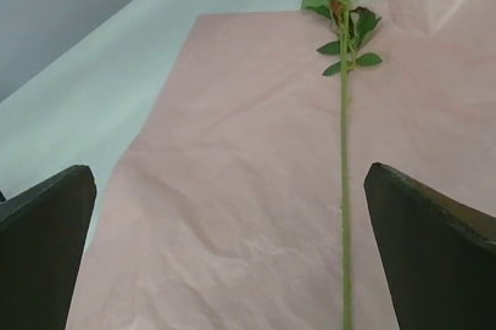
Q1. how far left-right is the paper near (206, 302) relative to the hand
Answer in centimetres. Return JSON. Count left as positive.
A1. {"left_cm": 2.0}

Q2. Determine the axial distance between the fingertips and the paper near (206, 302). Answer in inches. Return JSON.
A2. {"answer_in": 2.0}

